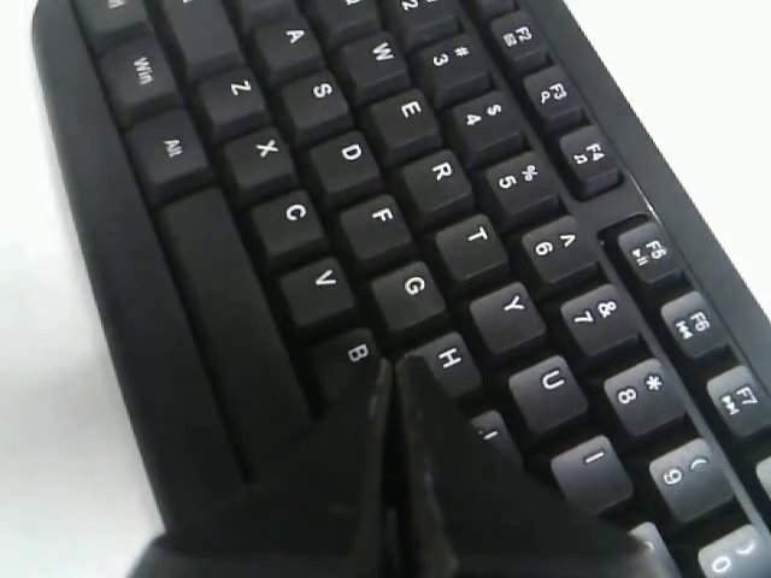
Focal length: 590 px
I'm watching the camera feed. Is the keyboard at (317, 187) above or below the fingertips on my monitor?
The keyboard at (317, 187) appears above the fingertips in the photo.
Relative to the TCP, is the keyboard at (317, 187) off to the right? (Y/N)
N
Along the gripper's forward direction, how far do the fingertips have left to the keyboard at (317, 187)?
Looking down the gripper's axis, the fingertips are behind the keyboard at (317, 187) by 4.5 cm.
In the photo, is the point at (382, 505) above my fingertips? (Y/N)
N.
